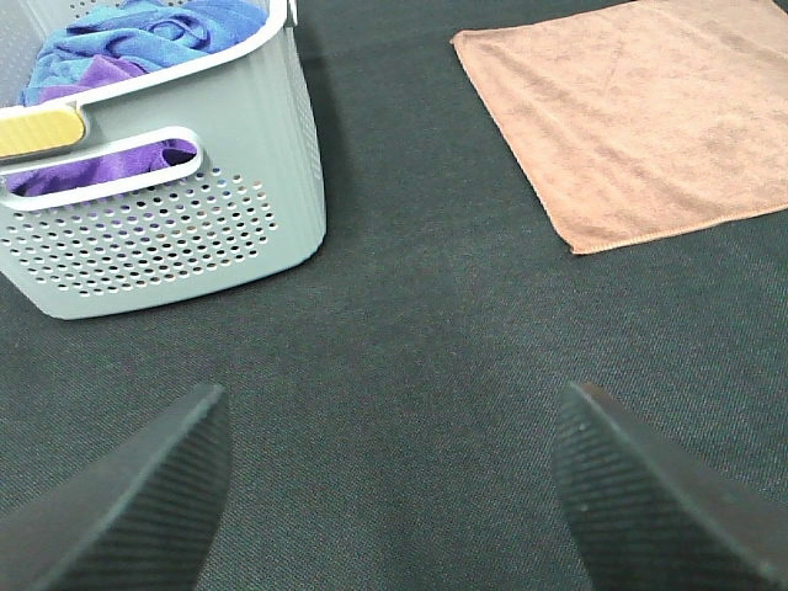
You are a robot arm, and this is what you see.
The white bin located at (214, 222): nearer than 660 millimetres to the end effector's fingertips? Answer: yes
